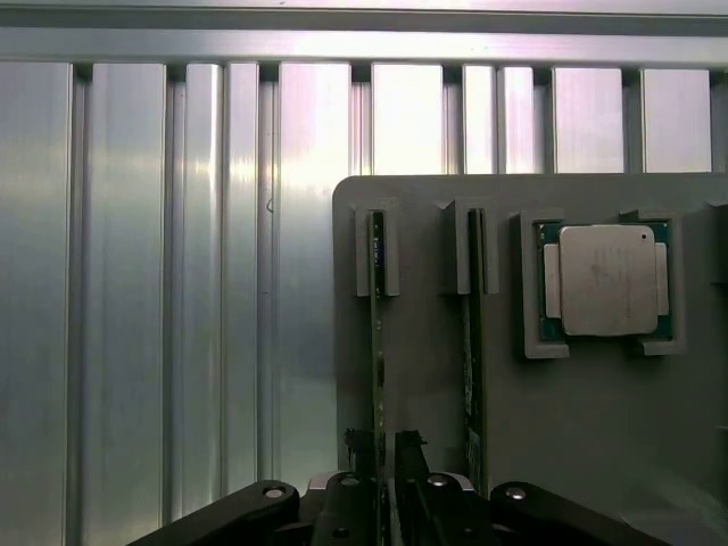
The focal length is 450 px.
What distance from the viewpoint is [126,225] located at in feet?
0.618

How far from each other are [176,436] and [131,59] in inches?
6.40

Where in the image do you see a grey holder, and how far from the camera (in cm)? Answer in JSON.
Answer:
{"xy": [423, 341], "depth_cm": 18.1}

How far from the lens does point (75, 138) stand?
19.0 centimetres

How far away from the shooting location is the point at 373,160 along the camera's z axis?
192 mm

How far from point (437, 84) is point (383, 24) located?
3.6 cm

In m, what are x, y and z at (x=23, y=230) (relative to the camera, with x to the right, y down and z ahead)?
(-0.143, -0.020, 0.186)

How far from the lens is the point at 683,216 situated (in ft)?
0.616

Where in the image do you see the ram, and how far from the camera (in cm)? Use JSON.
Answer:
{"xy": [377, 330], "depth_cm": 16.5}

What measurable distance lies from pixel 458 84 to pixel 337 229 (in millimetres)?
86

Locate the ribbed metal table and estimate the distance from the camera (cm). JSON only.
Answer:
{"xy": [171, 296], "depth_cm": 18.9}

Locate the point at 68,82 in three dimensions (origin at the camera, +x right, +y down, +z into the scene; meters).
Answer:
(-0.126, -0.084, 0.190)

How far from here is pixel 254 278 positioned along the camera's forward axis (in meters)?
0.190

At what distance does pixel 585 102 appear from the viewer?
0.640 ft

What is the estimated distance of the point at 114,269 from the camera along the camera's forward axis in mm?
187

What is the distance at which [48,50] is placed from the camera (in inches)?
7.47

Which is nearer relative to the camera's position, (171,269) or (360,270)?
(360,270)

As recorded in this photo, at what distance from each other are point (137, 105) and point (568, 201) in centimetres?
18.8

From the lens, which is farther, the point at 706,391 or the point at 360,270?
the point at 706,391

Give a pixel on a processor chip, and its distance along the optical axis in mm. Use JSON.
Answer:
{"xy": [606, 279], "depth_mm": 171}
